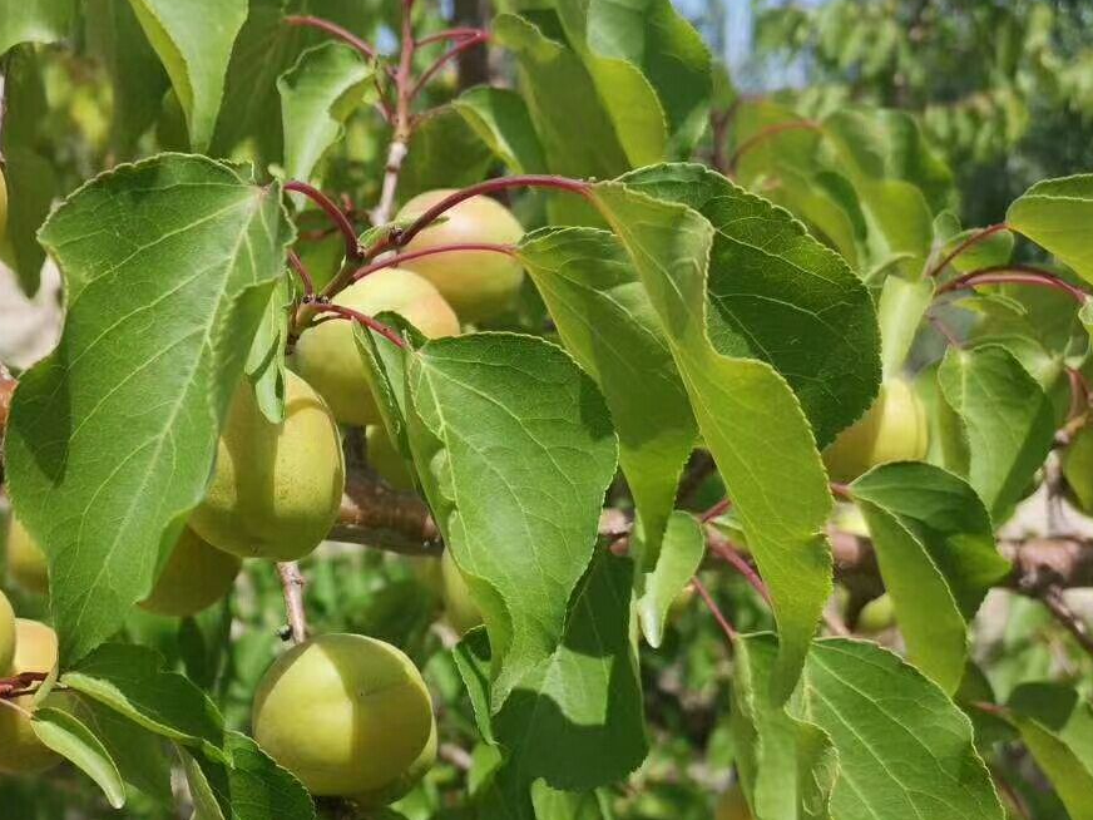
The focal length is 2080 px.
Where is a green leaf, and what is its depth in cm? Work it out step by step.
Position in the image: (736, 418)
Endpoints: (636, 189), (801, 667)
Size in pixels = √((801 − 636)² + (667 − 189)²) = 506 px
Physical size ≈ 7.8 cm
Depth = focal length × physical size ÷ size in pixels = 2080 × 7.8 ÷ 506 = 32.1 cm
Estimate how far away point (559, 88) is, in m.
0.444
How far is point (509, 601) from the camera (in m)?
0.355
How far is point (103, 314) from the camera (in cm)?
33.9
